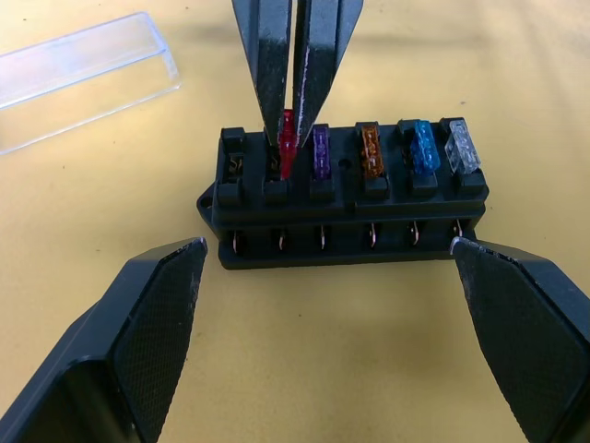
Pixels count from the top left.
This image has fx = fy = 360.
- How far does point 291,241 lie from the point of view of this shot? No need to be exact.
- approx. 5 in
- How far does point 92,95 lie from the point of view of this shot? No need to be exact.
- approx. 7 in
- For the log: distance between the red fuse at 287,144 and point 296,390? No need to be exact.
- approx. 3 in
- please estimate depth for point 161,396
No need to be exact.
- approx. 3 in
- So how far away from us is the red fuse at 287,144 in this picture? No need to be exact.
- approx. 5 in
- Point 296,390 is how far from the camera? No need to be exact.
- approx. 4 in
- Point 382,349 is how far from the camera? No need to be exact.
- approx. 5 in
